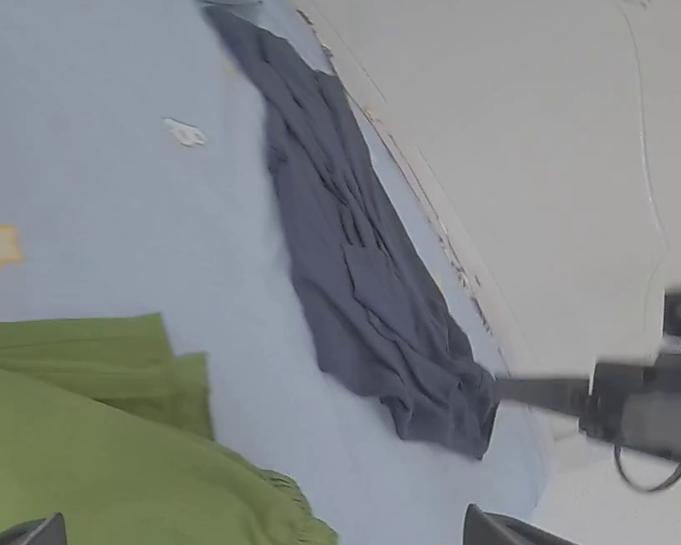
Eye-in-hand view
depth reading for the surface at [516, 417] (millimeters) = 650
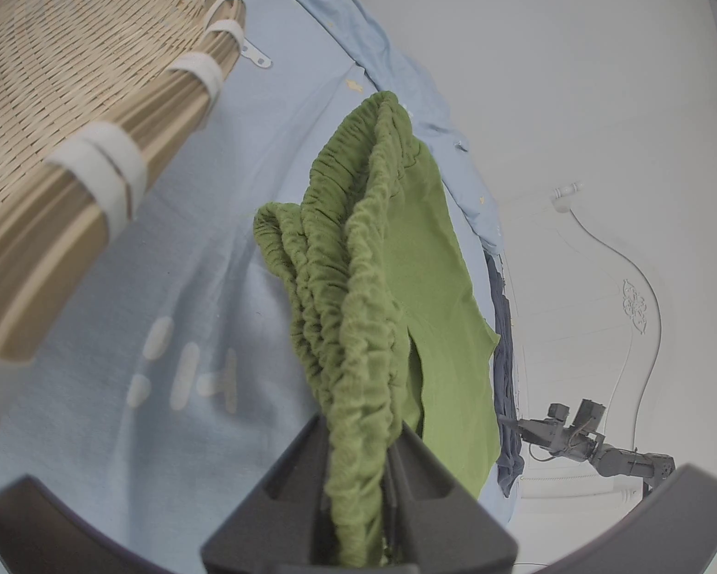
depth reading for the surface at [167, 270] (millimeters) = 80
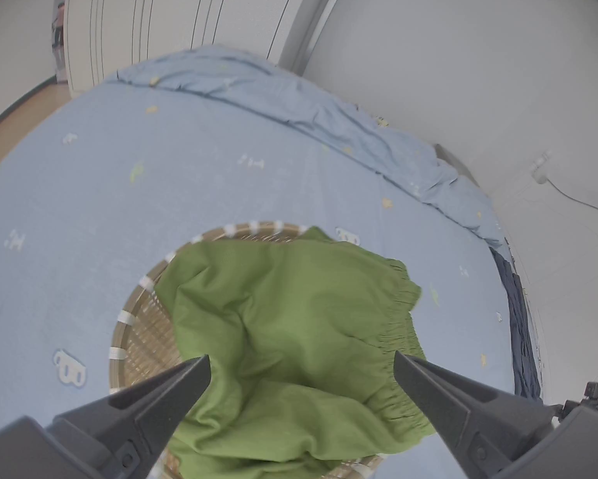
depth reading for the surface at [126, 269] (millimeters) = 195
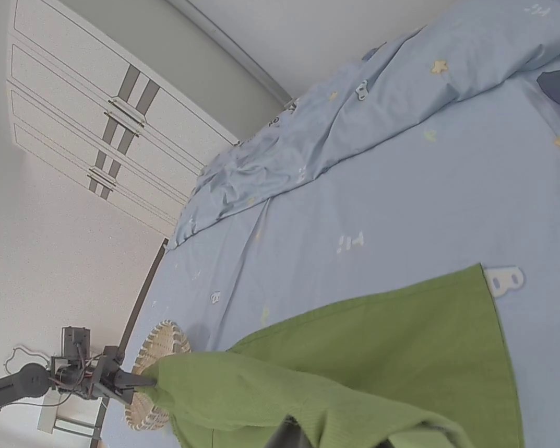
depth reading for the surface at [199, 93] (millimeters) = 1283
